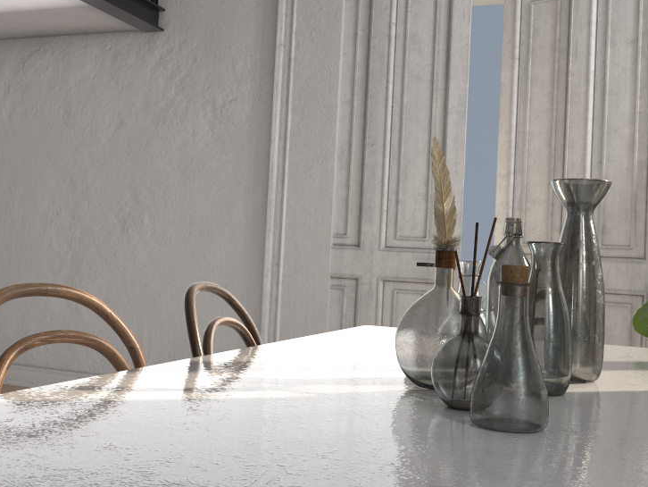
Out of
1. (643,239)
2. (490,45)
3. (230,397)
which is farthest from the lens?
(490,45)

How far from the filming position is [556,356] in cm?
130

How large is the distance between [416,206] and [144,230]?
185cm

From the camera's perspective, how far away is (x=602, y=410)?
3.93 feet

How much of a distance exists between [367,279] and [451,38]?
1487mm

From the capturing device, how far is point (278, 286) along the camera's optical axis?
4.88 m

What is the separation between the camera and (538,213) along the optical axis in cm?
466

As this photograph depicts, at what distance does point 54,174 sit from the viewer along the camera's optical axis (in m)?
5.55

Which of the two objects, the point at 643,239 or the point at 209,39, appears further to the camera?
the point at 209,39

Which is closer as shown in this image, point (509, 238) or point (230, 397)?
point (230, 397)

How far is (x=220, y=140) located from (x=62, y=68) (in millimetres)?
1388

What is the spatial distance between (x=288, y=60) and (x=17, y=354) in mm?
3874

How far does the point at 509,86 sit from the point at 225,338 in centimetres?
236

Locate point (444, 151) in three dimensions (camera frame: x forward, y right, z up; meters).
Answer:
(4.58, 0.70, 0.53)

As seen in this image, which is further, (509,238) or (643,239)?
(643,239)

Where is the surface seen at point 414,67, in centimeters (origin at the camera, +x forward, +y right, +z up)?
(467, 54, 104)

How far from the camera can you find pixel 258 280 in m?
4.95

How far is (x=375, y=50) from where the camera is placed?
4745mm

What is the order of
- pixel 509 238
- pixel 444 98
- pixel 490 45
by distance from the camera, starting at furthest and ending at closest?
1. pixel 490 45
2. pixel 444 98
3. pixel 509 238

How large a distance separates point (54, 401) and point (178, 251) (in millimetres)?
4150

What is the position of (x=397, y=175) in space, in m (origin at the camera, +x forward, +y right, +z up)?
(4.69, 0.44, 0.40)

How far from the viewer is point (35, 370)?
18.1 ft

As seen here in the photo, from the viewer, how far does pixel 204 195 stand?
16.8 feet
